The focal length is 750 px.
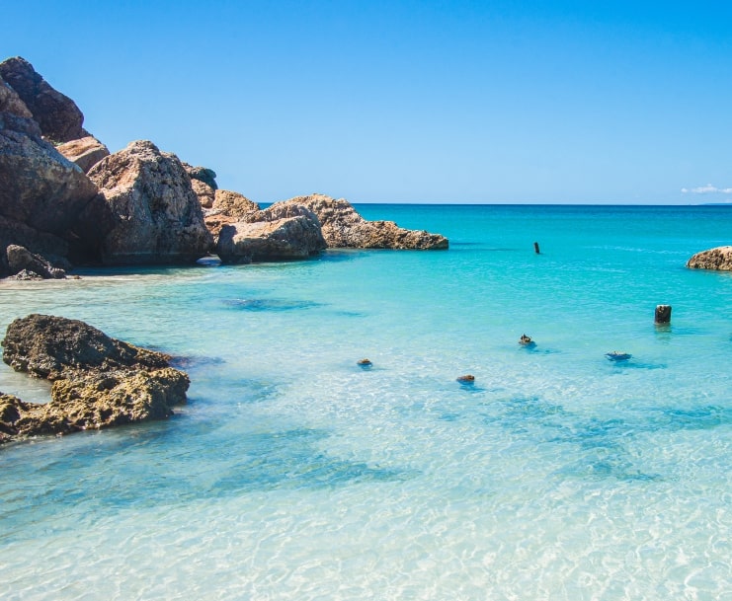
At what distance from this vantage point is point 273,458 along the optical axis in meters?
6.69

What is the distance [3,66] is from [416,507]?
30182 mm

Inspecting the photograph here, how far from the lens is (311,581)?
4785 mm

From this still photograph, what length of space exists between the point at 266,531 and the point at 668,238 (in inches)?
1708

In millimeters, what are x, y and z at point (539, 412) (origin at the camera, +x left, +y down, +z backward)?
(-1881, 1207, -8156)

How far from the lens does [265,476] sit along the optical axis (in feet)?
20.6

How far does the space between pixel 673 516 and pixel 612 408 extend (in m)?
2.71

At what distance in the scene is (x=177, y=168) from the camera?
23875 mm

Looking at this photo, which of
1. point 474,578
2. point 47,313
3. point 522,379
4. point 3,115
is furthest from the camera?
point 3,115

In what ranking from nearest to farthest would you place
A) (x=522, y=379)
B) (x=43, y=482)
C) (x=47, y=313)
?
(x=43, y=482) → (x=522, y=379) → (x=47, y=313)

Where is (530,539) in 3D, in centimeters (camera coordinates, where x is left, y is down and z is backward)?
(-116, 168, -530)

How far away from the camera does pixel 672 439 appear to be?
23.9 ft

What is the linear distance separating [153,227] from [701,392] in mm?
17609

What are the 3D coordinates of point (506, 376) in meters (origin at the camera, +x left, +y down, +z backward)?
(-1.79, 0.97, -9.63)

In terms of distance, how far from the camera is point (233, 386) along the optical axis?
29.4 feet

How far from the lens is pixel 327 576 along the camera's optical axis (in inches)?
191

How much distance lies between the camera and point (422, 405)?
834cm

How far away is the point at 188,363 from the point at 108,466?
369cm

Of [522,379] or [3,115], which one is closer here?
[522,379]

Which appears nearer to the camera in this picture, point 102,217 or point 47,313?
point 47,313

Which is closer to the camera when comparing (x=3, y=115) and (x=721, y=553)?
(x=721, y=553)

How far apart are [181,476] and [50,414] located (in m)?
1.77

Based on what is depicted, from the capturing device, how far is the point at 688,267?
2400 centimetres
